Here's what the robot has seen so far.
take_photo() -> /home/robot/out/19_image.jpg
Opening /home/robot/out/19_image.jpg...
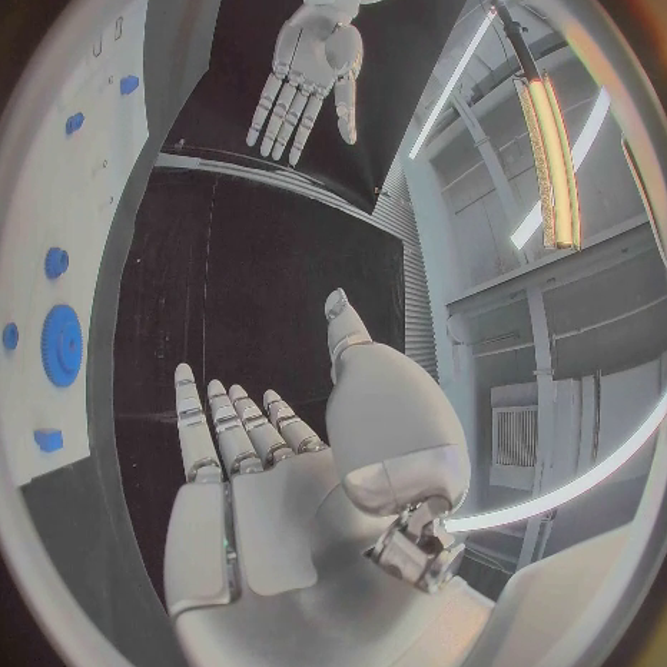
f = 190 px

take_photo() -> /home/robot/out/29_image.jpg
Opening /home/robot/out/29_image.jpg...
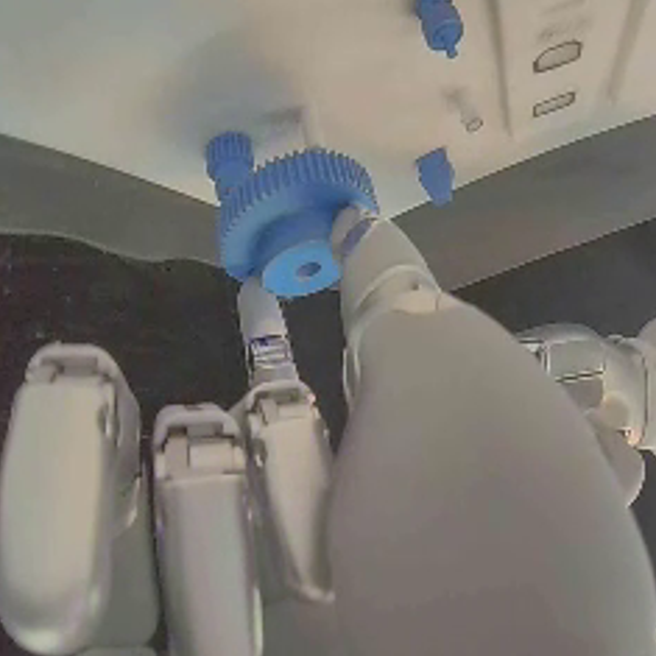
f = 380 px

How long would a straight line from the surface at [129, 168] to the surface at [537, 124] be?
roughly 0.22 meters
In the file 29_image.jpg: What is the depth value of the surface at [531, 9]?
roughly 0.11 meters
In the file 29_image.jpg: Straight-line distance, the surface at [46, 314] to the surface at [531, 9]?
roughly 0.75 meters
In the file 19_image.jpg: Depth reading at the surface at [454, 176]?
roughly 1.97 meters
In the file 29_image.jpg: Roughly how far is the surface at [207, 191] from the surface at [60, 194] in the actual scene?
roughly 0.08 meters
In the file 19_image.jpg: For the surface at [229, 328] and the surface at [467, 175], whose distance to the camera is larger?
the surface at [467, 175]
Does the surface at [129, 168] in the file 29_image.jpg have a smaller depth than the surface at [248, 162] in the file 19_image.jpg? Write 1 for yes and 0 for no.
1
